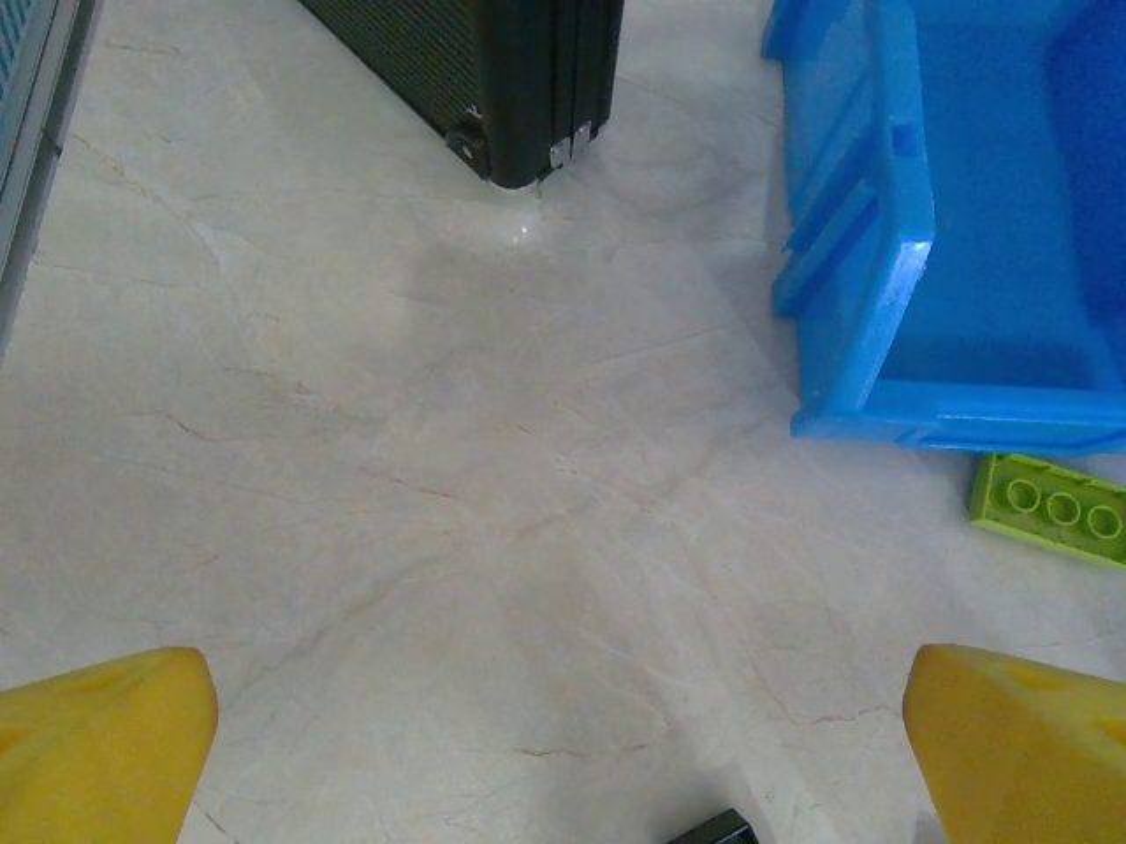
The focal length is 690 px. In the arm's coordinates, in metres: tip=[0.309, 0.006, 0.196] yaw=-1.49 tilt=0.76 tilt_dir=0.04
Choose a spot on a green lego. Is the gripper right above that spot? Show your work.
Green lego: at (1030, 500)
Spot straight below the gripper: (541, 659)
Error right in the picture: about 0.193 m
Error up in the picture: about 0.058 m
Picture right, in the arm's axes = (cos(yaw), sin(yaw)) = (cos(-1.49), sin(-1.49)) = (0.081, -0.997)
Picture up, in the arm's axes = (-sin(yaw), cos(yaw)) = (0.997, 0.081)
Move = error right * picture right + error up * picture up = 0.193 * (0.081, -0.997) + 0.058 * (0.997, 0.081) = (0.073, -0.188) m
Goal = tip + move = (0.309, 0.006) + (0.073, -0.188) = (0.382, -0.182) m
Distance to move = sqrt(0.073^2 + (-0.188)^2) = 0.202 m
Lined up (within 0.02 m)? 0.202 >= 0.02, so no
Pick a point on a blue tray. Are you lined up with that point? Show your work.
Blue tray: at (952, 282)
Spot straight below the gripper: (541, 659)
Error right in the picture: about 0.182 m
Error up in the picture: about 0.155 m
Picture right, in the arm's axes = (cos(yaw), sin(yaw)) = (cos(-1.49), sin(-1.49)) = (0.081, -0.997)
Picture up, in the arm's axes = (-sin(yaw), cos(yaw)) = (0.997, 0.081)
Move = error right * picture right + error up * picture up = 0.182 * (0.081, -0.997) + 0.155 * (0.997, 0.081) = (0.169, -0.169) m
Goal = tip + move = (0.309, 0.006) + (0.169, -0.169) = (0.478, -0.163) m
Distance to move = sqrt(0.169^2 + (-0.169)^2) = 0.239 m
Lined up (within 0.02 m)? 0.239 >= 0.02, so no
